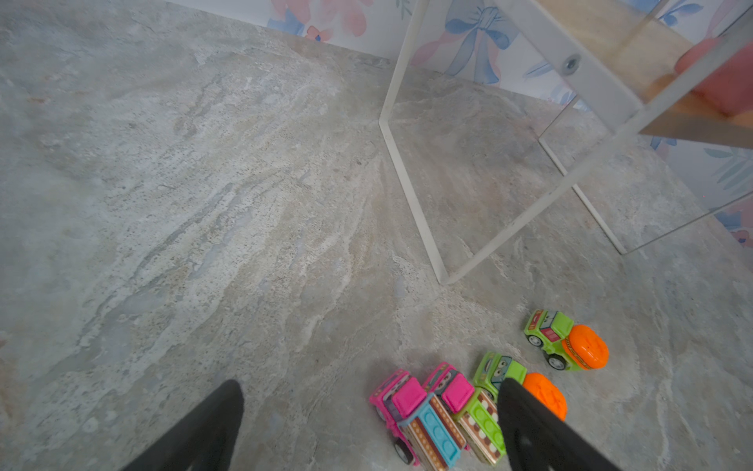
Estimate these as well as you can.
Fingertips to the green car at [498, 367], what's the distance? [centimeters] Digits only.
13.8
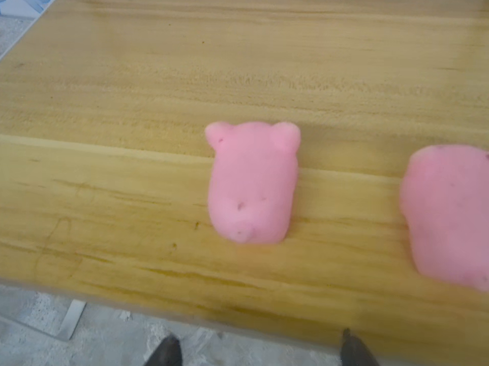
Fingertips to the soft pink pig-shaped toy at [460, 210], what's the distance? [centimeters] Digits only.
6.8
